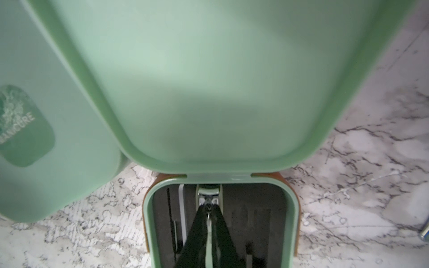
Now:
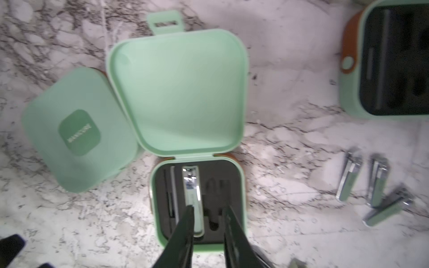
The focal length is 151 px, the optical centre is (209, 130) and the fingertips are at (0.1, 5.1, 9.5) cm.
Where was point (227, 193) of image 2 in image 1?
[263, 225]
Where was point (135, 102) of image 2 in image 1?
[110, 80]
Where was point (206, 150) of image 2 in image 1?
[238, 167]
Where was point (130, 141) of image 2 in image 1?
[108, 146]
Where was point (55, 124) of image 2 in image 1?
out of view
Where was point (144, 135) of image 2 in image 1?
[131, 136]
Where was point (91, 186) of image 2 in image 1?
[44, 215]
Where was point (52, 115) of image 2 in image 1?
out of view
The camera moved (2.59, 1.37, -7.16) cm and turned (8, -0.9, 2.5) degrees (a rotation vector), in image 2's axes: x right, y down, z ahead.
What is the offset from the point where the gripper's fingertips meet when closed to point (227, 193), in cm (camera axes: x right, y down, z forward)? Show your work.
Same point in image 1: (263, 225)
Lens distortion: small
With the camera's turn undone = (263, 225) rotated by (-8, 0.9, -2.5) degrees = (277, 255)
Shift in y = 255 − 193 = 62 px
Pixels from centre = 255 − 130 = 125 px
Depth = (focal length × move down − pixels from centre × move ahead) / shift = (151 × 1.37 − 125 × (-7.16)) / 62 = (206.87 − (-895)) / 62 = 1101.87 / 62 = 17.8 cm
Right of the camera ≈ 2.1 cm
Down from the camera ≈ 6.9 cm
Offset = (right, down, depth) − fingertips = (2.1, 6.9, 17.8) − (0.1, 5.1, 9.5) = (2.0, 1.8, 8.3) cm
Between the fingers? no
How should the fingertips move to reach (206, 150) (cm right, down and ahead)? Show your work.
Same point in image 1: (238, 167)
Lens distortion: small
With the camera's turn undone = (238, 167) rotated by (-8, 0.9, -2.5) degrees = (244, 189)
Shift in y = 189 − 150 = 39 px
Pixels from centre = 189 − 130 = 59 px
Depth = (focal length × move down − pixels from centre × move ahead) / shift = (151 × 1.37 − 59 × (-7.16)) / 39 = (206.87 − (-422.44)) / 39 = 629.31 / 39 = 16.1 cm
Right of the camera = (x − centre x) × depth / focal length = (206 − 209) × 16.1 / 151 = -0.3 cm
Down from the camera = (y − centre y) × depth / focal length = (150 − 130) × 16.1 / 151 = 2.1 cm
Offset = (right, down, depth) − fingertips = (-0.3, 2.1, 16.1) − (0.1, 5.1, 9.5) = (-0.4, -3.0, 6.6) cm
Between the fingers? no
